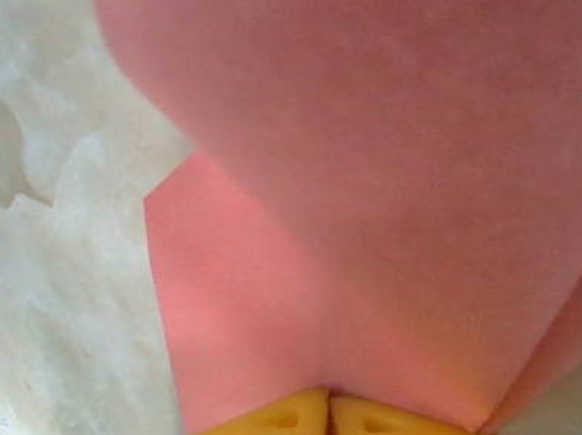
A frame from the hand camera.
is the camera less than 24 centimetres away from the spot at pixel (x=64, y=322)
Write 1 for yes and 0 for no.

1

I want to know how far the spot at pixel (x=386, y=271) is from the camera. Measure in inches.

About 2.9 inches from the camera.

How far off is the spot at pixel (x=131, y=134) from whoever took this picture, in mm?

That's 107 millimetres.

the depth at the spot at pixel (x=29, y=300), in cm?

About 17.2 centimetres.

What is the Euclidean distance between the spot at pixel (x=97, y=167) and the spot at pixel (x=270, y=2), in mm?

They're about 61 millimetres apart.

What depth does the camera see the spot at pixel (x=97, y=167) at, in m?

0.119 metres from the camera.

